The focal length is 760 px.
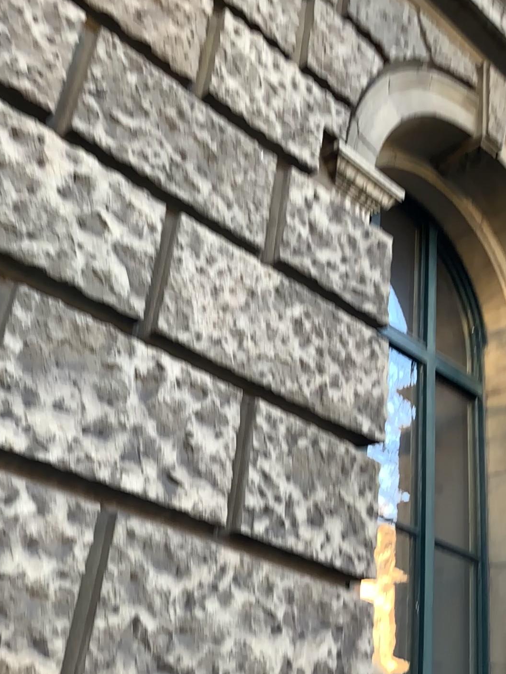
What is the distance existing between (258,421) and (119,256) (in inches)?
28.2

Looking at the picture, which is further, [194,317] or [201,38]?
[201,38]

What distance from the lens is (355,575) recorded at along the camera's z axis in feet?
8.70

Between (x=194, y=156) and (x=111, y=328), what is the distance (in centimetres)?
79

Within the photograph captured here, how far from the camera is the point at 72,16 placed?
96.8 inches

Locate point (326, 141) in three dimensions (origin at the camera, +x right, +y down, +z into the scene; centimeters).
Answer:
(32, -84, 327)

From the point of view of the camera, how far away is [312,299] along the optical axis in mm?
2883

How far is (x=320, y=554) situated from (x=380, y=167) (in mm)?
2424

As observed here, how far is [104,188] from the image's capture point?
2.35 metres

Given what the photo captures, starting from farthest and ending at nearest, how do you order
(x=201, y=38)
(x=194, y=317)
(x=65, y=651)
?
(x=201, y=38)
(x=194, y=317)
(x=65, y=651)

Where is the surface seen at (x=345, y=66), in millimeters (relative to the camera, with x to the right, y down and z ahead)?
(432, -1270, 3572)

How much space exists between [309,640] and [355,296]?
4.34 feet

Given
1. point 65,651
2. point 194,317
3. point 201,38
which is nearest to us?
point 65,651

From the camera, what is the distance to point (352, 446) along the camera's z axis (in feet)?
9.30

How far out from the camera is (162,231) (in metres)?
2.47

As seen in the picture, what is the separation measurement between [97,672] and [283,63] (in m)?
2.46

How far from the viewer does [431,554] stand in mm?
4390

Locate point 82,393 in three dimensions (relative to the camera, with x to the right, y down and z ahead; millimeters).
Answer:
(-474, 156, 2114)

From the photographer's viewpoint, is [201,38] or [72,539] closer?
[72,539]

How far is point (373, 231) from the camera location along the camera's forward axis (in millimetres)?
3399

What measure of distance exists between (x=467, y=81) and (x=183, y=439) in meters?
3.16

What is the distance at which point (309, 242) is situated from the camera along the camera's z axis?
296 centimetres
